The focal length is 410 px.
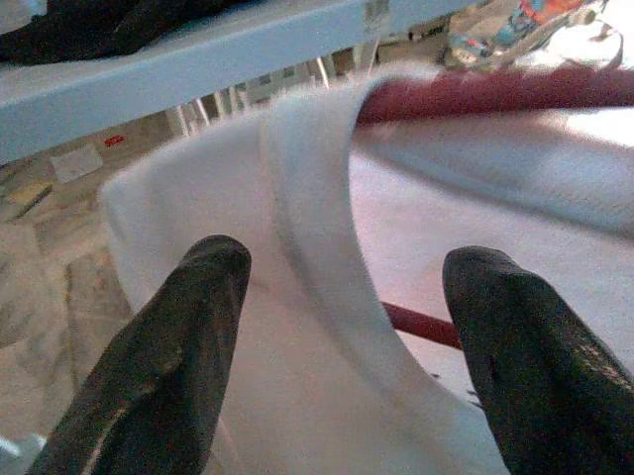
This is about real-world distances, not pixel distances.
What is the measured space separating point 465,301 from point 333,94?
5.5cm

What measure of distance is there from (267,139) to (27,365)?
3.887 ft

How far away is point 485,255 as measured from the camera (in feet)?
0.302

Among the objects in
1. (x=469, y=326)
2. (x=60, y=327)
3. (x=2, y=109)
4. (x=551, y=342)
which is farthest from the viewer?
(x=60, y=327)

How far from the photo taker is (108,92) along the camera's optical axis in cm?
34.3

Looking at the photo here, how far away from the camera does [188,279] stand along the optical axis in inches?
3.02

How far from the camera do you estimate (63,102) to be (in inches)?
13.10

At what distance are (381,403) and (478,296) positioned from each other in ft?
0.157

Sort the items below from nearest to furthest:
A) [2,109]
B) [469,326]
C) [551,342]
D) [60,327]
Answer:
[551,342], [469,326], [2,109], [60,327]

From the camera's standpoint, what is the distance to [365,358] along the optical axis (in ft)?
0.360

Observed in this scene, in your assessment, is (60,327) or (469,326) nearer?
(469,326)

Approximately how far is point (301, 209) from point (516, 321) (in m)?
0.053

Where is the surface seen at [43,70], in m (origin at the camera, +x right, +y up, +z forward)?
(-0.253, 0.151, 0.365)

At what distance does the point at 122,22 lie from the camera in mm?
378

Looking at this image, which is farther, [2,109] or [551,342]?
[2,109]

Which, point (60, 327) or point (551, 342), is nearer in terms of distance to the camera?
point (551, 342)

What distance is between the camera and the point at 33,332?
1.047m

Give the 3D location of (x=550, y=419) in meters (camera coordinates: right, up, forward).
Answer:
(0.035, -0.028, 0.060)

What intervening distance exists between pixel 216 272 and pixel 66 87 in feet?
1.116

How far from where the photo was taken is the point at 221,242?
9.8cm

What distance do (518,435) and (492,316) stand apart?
2.1 cm

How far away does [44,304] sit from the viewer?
1.105m

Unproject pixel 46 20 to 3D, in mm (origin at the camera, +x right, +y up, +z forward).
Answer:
(-274, 217, 401)
